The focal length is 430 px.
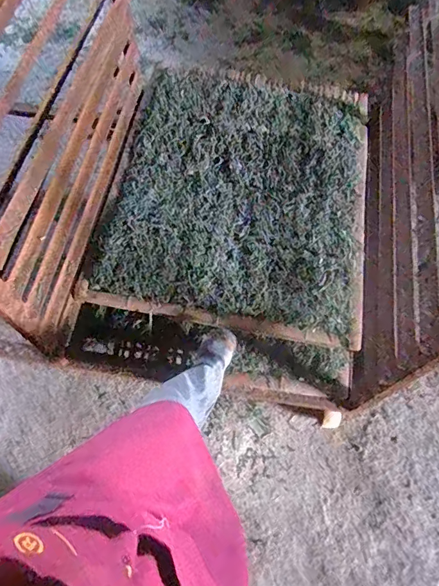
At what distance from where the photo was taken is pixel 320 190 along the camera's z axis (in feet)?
4.54

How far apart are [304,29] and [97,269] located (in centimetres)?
200.5

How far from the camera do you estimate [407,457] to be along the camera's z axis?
1313 millimetres

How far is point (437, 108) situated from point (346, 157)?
0.50m

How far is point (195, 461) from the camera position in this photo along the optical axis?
0.70 meters

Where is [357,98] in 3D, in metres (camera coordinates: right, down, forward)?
(0.518, -0.727, 1.603)

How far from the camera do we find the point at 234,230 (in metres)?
1.29

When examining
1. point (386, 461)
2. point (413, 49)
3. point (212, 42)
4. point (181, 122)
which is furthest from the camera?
point (212, 42)

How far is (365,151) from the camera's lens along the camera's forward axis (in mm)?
1460

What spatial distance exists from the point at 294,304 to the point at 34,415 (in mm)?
888

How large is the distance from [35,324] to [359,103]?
1362 millimetres

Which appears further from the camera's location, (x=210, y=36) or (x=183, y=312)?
(x=210, y=36)

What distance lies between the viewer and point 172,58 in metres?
2.23

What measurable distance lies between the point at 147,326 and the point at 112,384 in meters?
0.29

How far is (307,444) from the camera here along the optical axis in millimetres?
1324

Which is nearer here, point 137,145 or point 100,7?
point 100,7

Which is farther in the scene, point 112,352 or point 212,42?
point 212,42

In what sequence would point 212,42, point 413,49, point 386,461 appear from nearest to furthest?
point 413,49
point 386,461
point 212,42

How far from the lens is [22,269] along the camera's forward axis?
902 millimetres

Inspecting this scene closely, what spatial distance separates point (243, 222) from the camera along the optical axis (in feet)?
4.29

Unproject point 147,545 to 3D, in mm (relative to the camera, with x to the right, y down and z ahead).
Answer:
(-64, 222, 378)

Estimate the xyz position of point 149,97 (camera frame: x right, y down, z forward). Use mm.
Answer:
(-249, -692, 1515)

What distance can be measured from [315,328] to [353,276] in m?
0.20
